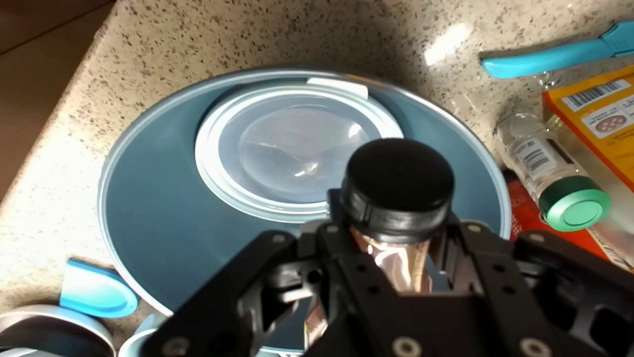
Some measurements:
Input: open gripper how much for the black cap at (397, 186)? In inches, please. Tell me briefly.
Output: The estimated width of the black cap at (397, 186) is 1.6 in.
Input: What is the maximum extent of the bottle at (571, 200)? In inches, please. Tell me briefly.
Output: The longest visible dimension of the bottle at (571, 200) is 4.6 in.
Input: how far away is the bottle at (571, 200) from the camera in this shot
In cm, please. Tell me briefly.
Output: Looking through the camera, the bottle at (571, 200) is about 25.0 cm away.
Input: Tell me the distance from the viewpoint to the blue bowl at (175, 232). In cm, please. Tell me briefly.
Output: The blue bowl at (175, 232) has a depth from the camera of 30.1 cm.
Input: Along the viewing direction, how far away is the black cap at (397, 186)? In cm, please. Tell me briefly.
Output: The range from the camera to the black cap at (397, 186) is 13.6 cm.
